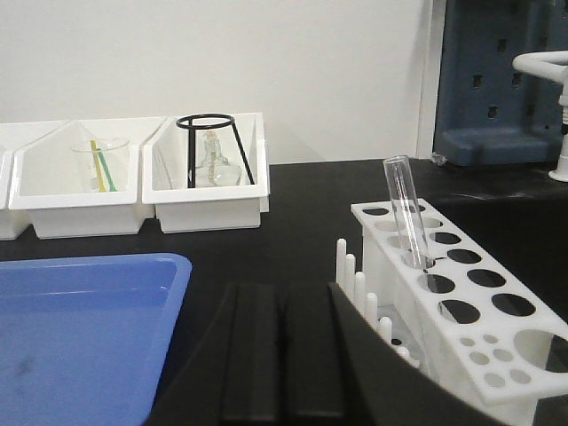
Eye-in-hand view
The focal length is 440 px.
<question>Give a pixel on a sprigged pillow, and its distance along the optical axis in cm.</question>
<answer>sprigged pillow not visible</answer>
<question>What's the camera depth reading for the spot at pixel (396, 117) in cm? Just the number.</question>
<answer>81.0</answer>
